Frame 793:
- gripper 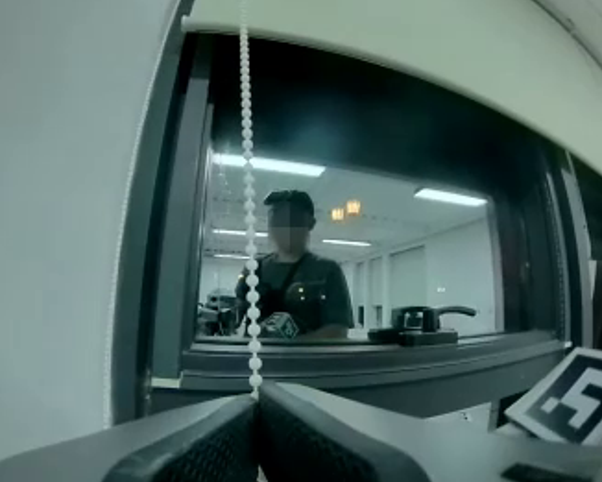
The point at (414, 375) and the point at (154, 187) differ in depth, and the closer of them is the point at (154, 187).
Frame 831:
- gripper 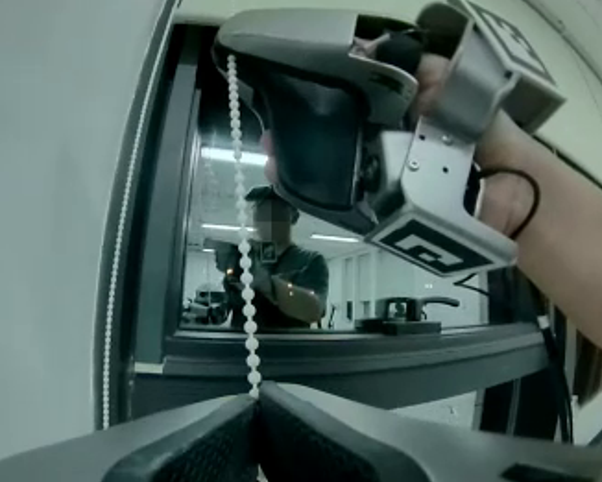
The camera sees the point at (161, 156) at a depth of 312 millimetres.
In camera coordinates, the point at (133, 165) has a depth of 268 millimetres.
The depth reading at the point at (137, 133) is 274 millimetres.
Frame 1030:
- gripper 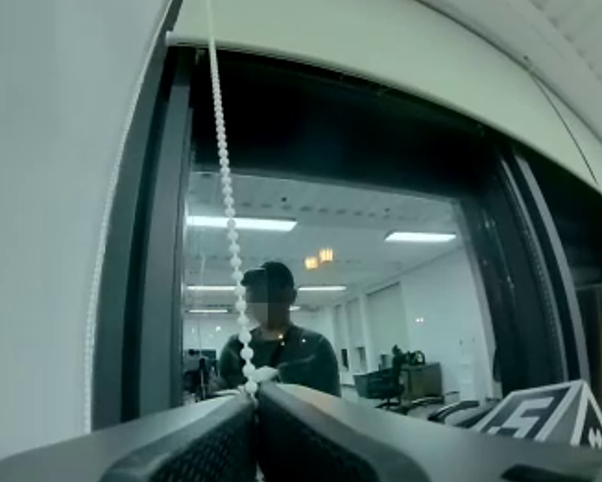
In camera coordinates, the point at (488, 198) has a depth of 713 millimetres.
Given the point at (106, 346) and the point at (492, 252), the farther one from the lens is the point at (492, 252).
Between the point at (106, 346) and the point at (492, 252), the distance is 843 millimetres.
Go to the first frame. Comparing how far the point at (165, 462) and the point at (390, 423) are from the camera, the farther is the point at (390, 423).
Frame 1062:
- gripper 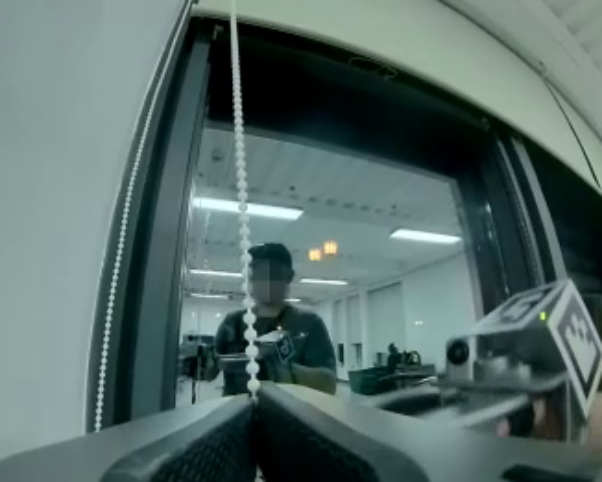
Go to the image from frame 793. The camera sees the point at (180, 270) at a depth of 294 millimetres.
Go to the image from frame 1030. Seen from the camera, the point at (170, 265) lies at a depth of 282 millimetres.
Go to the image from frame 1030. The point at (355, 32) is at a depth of 524 millimetres.
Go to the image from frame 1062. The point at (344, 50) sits 539 millimetres from the camera.
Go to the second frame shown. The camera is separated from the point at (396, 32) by 121 millimetres.
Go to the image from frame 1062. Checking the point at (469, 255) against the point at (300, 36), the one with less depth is the point at (300, 36).
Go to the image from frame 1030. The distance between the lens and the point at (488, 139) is 713 millimetres.
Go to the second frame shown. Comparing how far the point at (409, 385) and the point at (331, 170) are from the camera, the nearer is the point at (331, 170).
